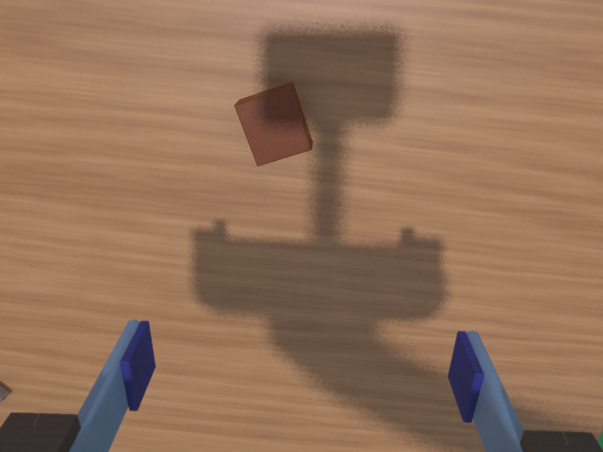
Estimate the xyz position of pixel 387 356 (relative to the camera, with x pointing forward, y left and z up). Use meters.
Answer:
(0.296, -0.054, -0.081)

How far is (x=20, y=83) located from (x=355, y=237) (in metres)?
0.187

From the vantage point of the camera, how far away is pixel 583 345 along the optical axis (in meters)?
0.285

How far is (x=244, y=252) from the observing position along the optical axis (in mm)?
270

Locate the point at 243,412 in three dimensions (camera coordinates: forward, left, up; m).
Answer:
(0.322, 0.039, -0.126)

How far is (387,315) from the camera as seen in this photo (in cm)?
28.3

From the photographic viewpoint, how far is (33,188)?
25.9 centimetres

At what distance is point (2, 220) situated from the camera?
0.881ft

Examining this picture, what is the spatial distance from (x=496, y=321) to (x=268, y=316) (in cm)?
13.5

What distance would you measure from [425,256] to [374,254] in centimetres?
2.8

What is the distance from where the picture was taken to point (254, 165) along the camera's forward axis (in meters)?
0.247

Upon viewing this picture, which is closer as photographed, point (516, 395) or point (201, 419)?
point (516, 395)

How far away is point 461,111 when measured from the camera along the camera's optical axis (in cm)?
23.1

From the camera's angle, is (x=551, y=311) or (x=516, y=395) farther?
(x=516, y=395)

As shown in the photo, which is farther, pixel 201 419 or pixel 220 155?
pixel 201 419

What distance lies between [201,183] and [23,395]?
207 mm

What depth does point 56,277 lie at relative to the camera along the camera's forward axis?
28.3cm
